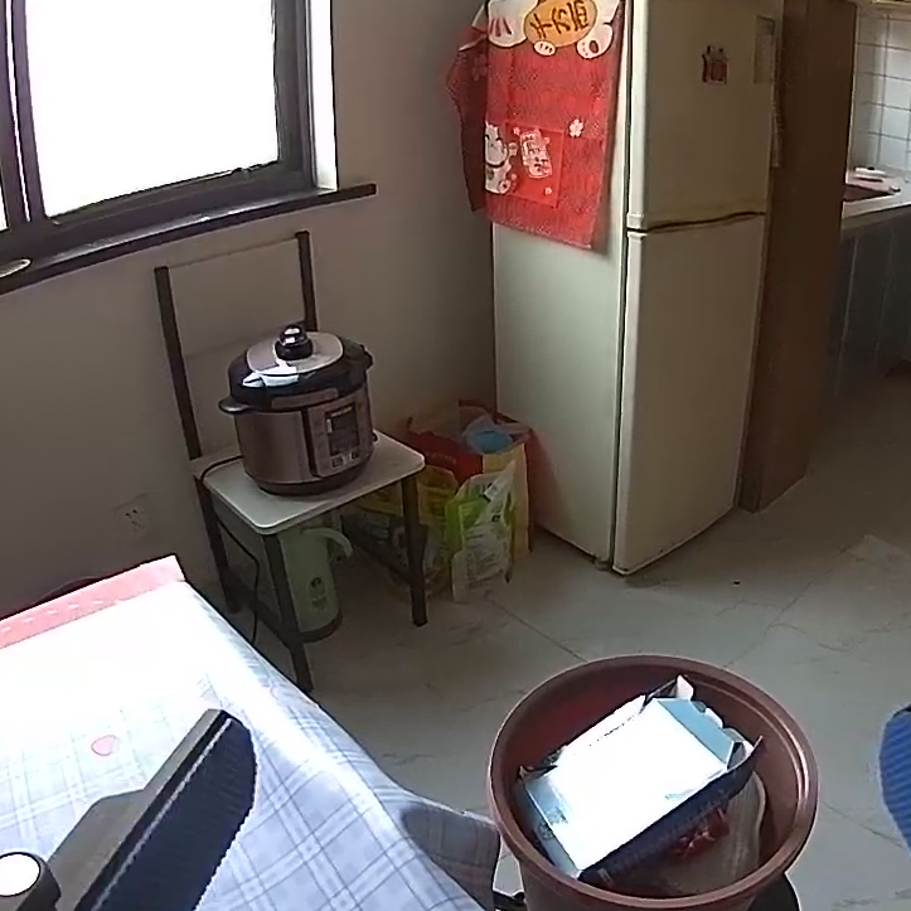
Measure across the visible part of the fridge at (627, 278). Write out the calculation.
Physical span ≈ 64.3 cm
Endpoints: (495, 267), (760, 289)
Span in the image = √((760 − 495)² + (289 − 267)²) = 266 px
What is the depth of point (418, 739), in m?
1.471
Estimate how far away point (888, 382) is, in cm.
307.2
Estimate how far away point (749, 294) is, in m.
1.817
